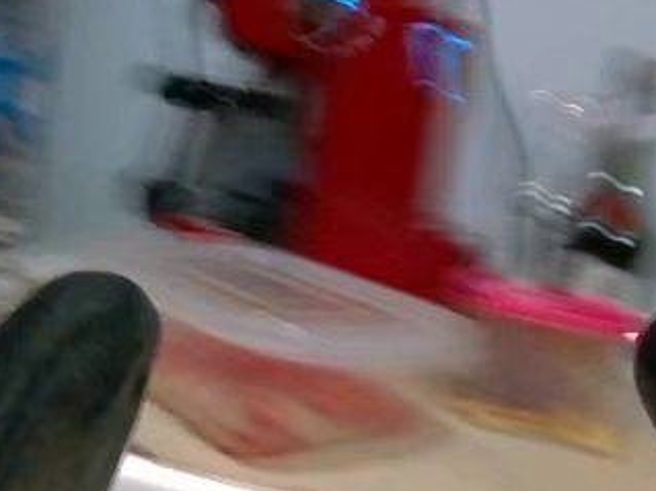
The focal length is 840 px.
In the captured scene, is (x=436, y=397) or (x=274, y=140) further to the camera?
(x=274, y=140)

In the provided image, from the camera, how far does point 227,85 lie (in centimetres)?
72.5

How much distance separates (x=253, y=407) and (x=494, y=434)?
13.1cm

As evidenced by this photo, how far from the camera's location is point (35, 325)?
0.078 m

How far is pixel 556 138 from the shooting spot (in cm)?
70.0

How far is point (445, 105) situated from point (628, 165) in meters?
0.179

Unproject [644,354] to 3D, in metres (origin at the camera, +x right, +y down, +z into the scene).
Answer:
(0.040, 0.014, 0.103)

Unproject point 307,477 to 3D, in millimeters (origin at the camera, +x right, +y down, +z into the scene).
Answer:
(-7, 83, 295)

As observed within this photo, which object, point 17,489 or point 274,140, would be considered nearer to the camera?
point 17,489

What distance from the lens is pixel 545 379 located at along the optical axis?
0.389m

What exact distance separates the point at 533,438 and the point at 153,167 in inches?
22.47

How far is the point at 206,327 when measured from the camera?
29.6 centimetres

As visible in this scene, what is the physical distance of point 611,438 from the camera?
385 millimetres

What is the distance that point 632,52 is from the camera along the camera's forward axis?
78.7cm

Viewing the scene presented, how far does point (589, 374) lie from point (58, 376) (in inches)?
13.65

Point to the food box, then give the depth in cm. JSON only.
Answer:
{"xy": [276, 352], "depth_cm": 27.8}

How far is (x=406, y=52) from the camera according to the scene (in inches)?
24.01
